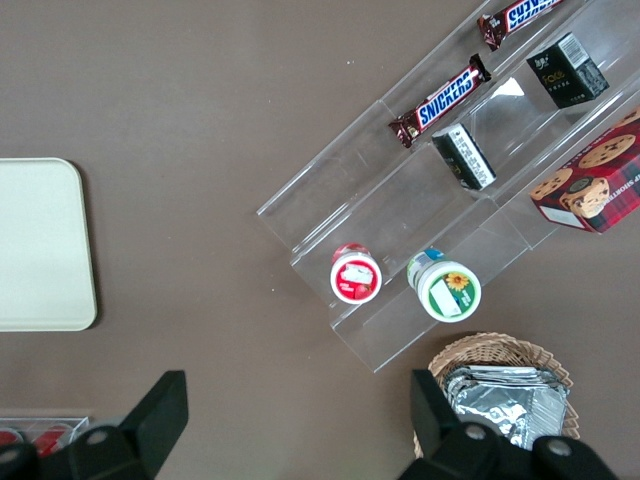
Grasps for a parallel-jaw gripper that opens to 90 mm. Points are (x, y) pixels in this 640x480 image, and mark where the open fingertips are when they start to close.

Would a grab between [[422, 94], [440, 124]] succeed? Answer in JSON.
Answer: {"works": false, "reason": "blocked"}

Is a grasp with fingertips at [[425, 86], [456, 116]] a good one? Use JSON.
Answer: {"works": true}

